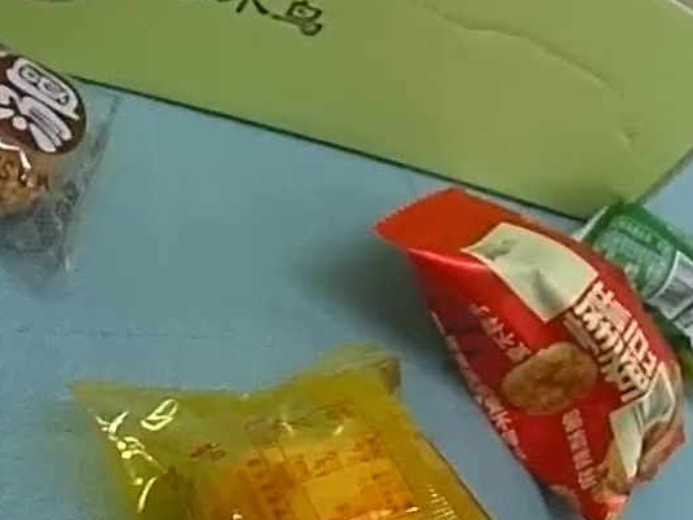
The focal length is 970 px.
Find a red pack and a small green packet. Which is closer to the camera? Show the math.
Red pack: pixel (556, 347), depth ~ 23.4 cm
Small green packet: pixel (679, 283), depth ~ 30.9 cm
Depths: 23.4 < 30.9
Closer: red pack
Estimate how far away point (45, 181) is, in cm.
18.7
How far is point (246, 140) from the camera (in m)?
0.267
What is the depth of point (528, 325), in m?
0.231
